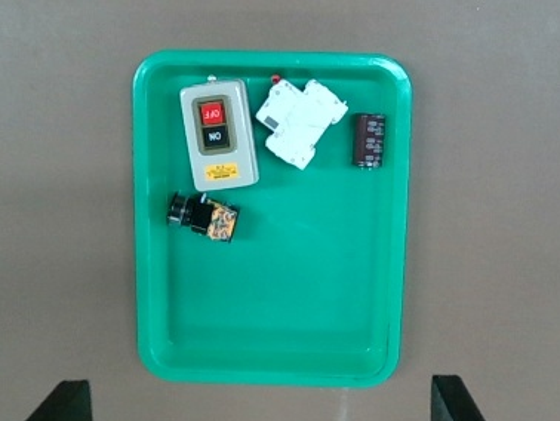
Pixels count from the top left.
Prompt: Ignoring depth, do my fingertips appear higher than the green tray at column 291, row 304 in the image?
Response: no

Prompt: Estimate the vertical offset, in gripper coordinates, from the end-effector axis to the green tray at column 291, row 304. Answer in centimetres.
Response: down 11

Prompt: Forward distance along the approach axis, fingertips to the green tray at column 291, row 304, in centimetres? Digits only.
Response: 43

